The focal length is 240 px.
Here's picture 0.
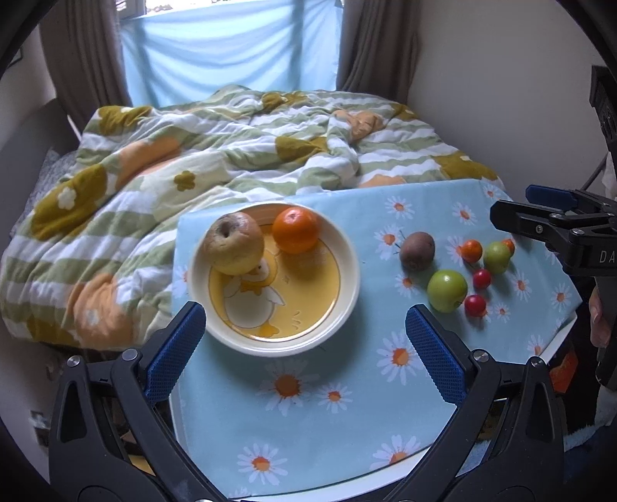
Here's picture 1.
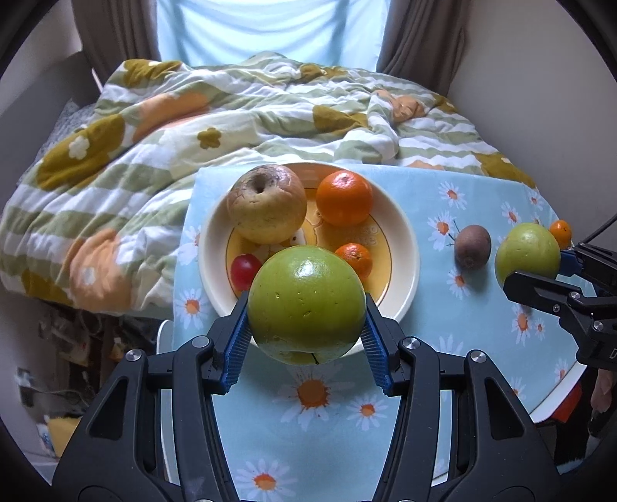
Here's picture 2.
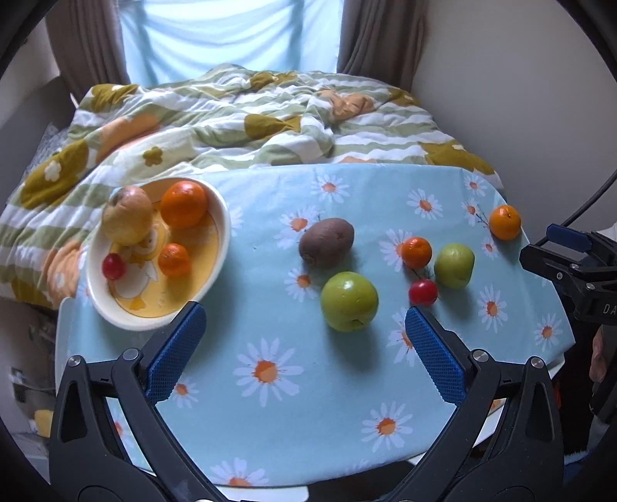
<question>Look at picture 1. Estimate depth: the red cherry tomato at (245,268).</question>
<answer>About 18.9 centimetres</answer>
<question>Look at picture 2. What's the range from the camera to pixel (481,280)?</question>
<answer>About 25.8 centimetres</answer>
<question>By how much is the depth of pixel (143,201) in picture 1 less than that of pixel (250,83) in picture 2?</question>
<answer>40.1 centimetres</answer>
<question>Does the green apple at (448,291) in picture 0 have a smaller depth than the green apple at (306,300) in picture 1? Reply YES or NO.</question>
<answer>NO</answer>
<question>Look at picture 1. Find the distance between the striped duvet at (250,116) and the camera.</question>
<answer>About 59.0 centimetres</answer>
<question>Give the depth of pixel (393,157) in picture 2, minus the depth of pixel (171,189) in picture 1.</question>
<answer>10.8 centimetres</answer>
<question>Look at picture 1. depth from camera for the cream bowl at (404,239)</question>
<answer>About 21.9 centimetres</answer>
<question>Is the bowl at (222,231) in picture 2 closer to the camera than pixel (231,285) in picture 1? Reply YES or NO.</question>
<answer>NO</answer>
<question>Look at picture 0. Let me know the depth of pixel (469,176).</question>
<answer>About 61.1 centimetres</answer>
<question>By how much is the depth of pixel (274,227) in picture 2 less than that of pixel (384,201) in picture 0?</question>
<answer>10.4 centimetres</answer>
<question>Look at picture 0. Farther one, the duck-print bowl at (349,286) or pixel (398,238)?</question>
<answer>Pixel (398,238)</answer>
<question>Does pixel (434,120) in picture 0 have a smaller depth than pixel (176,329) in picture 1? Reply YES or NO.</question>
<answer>NO</answer>
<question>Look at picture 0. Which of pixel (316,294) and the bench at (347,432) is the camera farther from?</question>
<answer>Pixel (316,294)</answer>
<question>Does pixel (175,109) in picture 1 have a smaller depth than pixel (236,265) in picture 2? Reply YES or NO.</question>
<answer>NO</answer>
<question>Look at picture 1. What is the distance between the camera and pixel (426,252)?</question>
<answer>About 24.8 centimetres</answer>
